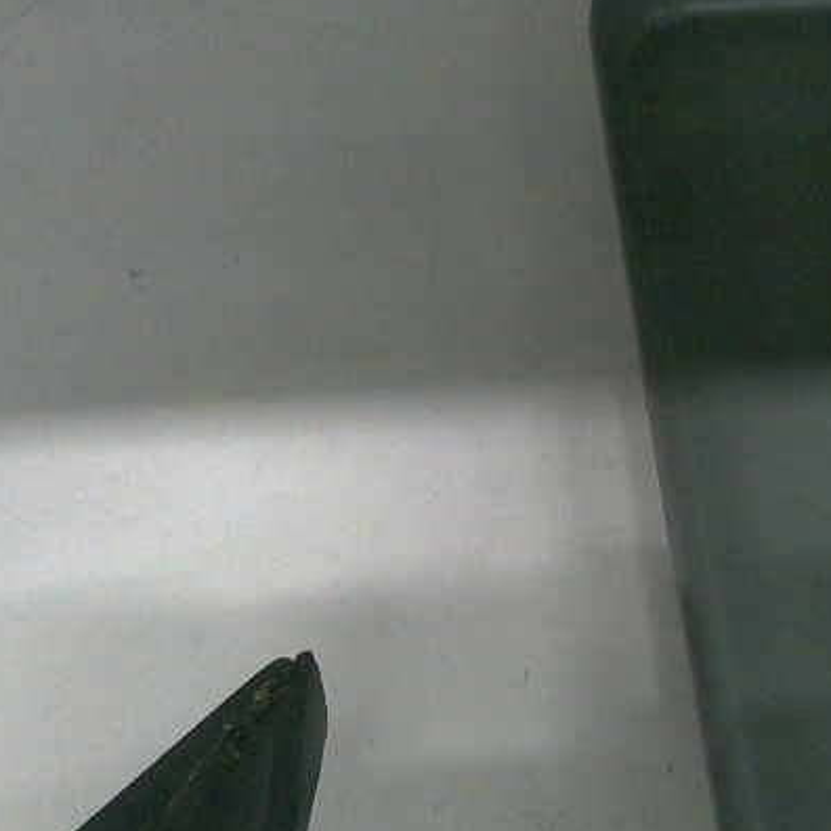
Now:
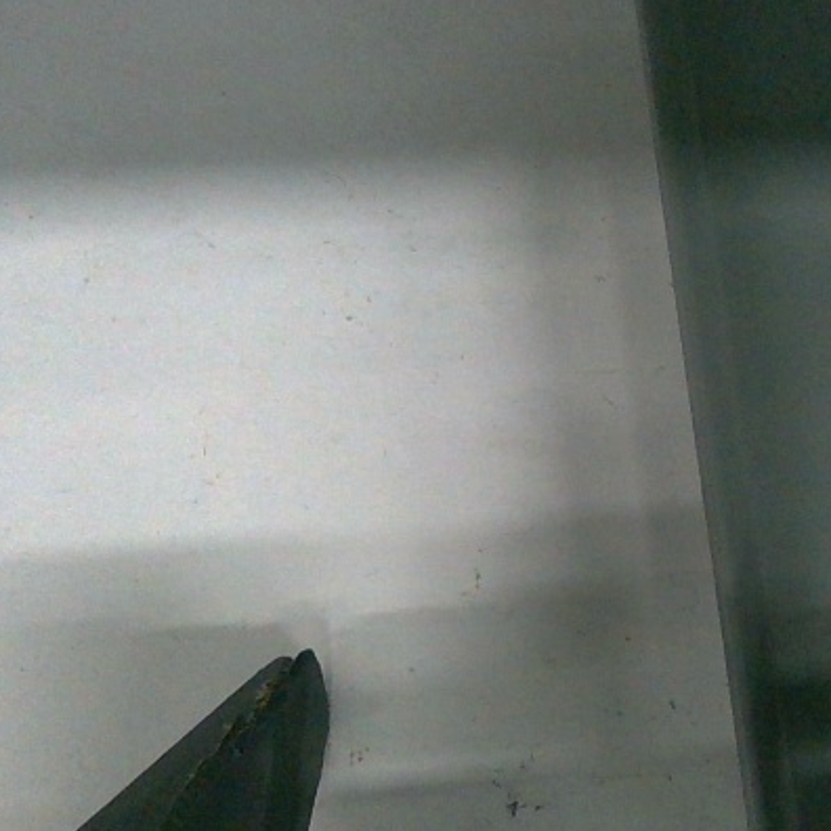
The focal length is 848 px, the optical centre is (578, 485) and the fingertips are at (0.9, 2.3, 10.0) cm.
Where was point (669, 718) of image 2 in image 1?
[669, 778]
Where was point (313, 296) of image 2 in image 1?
[410, 477]
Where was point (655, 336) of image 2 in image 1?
[650, 502]
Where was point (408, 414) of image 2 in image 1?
[474, 561]
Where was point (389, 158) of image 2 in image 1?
[463, 385]
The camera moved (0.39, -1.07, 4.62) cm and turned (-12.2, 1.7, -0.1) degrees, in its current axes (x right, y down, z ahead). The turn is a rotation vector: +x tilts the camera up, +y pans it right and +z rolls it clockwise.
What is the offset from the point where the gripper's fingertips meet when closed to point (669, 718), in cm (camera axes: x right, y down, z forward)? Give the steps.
Match in image 1: (669, 778)
Lens distortion: small
With the camera's turn undone = (669, 778) rotated by (12.2, -1.7, 0.1) degrees = (639, 587)
Shift in y = 587 - 718 = -131 px
Pixels from centre = 587 - 485 = 102 px
Depth = (focal length * move down - pixels from centre * move ahead) / shift = (848 * (-1.07) - 102 * 4.62) / (-131) = (-907.36 - 471.24) / (-131) = -1378.6 / (-131) = 10.5 cm
Right of the camera = (x - centre x) * depth / focal length = (669 - 578) * 10.5 / 848 = 1.1 cm
Down from the camera = (y - centre y) * depth / focal length = (718 - 485) * 10.5 / 848 = 2.9 cm
Offset = (right, down, depth) - fingertips = (1.1, 2.9, 10.5) - (0.9, 2.3, 10.0) = (0.2, 0.6, 0.5) cm
Between the fingers? yes
